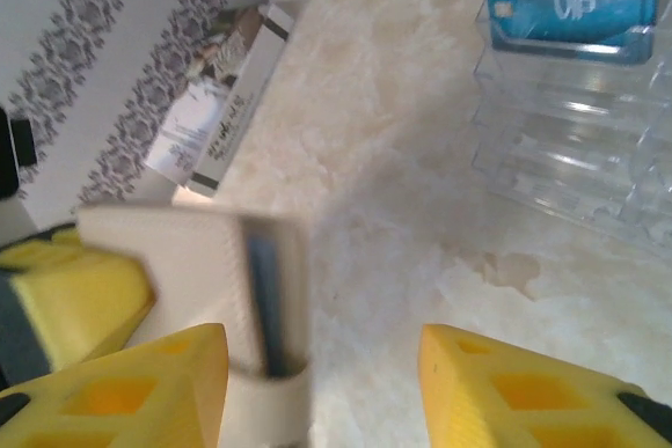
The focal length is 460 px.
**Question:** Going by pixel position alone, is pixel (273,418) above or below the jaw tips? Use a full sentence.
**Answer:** In the camera image, pixel (273,418) is below the jaw tips.

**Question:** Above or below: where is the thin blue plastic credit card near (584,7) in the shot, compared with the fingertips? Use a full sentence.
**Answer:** In the shot, the thin blue plastic credit card near (584,7) is above the fingertips.

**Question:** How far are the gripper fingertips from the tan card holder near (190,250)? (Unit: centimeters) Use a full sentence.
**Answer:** The Euclidean distance from the gripper fingertips to the tan card holder near (190,250) is 5.3 cm.

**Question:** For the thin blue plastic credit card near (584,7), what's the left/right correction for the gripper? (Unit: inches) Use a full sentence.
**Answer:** In the left-right direction, the thin blue plastic credit card near (584,7) is displaced from the claw by 5.4 in right.

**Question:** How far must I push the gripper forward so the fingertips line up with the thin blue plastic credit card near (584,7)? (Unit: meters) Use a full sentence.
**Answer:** Looking down the gripper's axis, the fingertips are behind the thin blue plastic credit card near (584,7) by 0.178 m.

